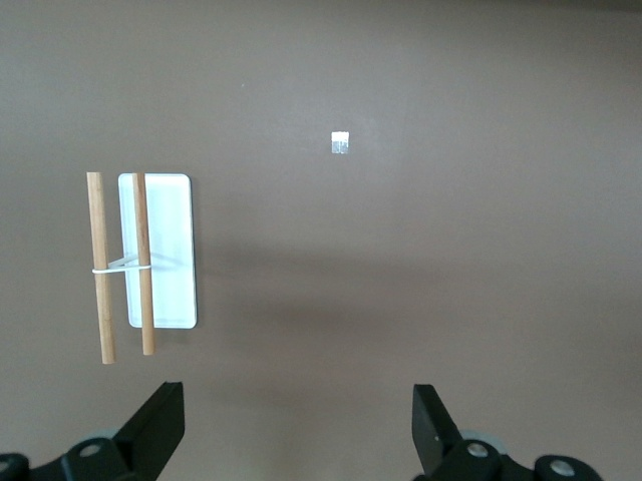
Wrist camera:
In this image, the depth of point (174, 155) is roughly 22.7 inches.
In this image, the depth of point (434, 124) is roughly 22.2 inches.
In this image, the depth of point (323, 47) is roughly 21.6 inches.
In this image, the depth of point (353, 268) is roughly 23.7 inches.
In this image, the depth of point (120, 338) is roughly 24.7 inches.
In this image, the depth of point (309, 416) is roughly 25.4 inches.
